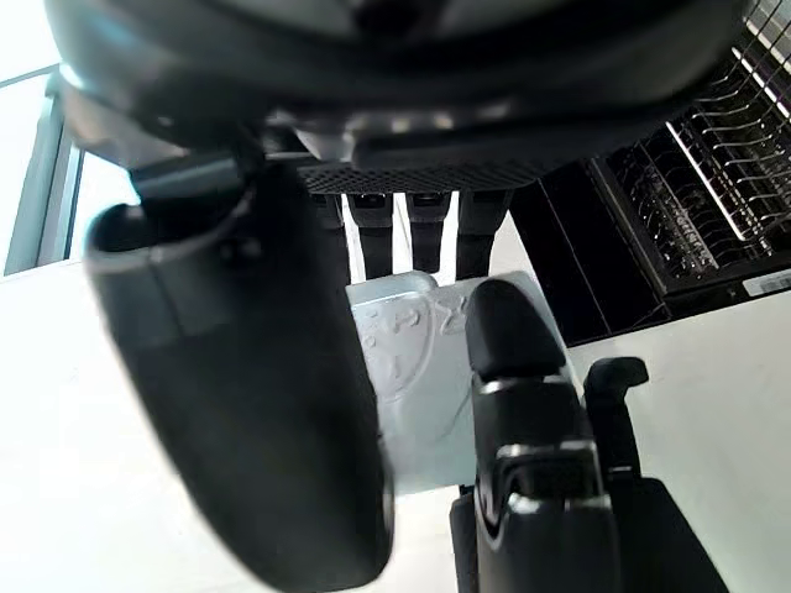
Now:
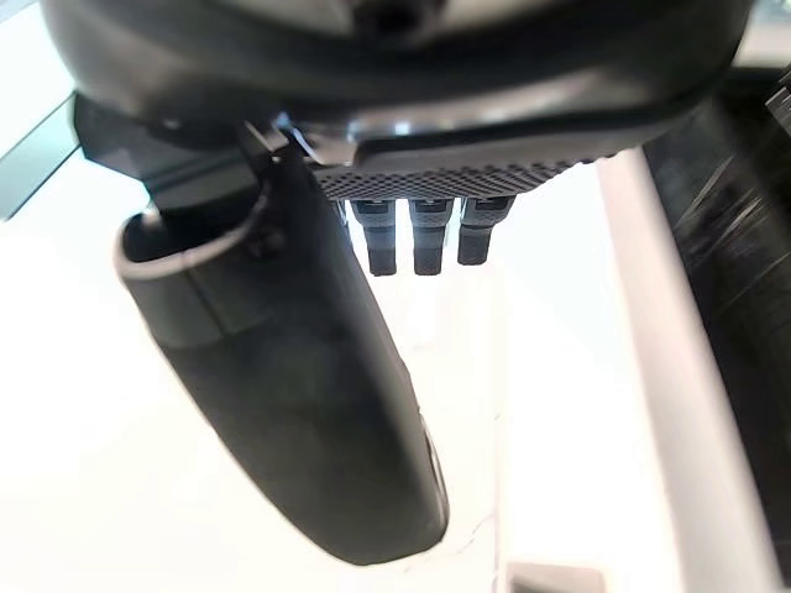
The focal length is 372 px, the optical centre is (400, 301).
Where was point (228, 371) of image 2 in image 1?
on the gripper
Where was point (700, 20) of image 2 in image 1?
on the gripper
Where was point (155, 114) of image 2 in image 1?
on the gripper
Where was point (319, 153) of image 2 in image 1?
on the gripper
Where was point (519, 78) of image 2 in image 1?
on the gripper
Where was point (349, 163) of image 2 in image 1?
on the gripper
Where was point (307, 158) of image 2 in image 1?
on the gripper
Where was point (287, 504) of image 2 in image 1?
on the gripper
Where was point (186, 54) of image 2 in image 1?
on the gripper
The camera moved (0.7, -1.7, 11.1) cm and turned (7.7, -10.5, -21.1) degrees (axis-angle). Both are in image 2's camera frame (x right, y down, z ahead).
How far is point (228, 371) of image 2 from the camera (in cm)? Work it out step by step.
Same point in image 1: it moves with the camera, so can't triangulate
Estimated depth ≈ 5.4 cm
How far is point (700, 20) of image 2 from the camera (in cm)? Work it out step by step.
Same point in image 1: it moves with the camera, so can't triangulate
Estimated depth ≈ 3.9 cm
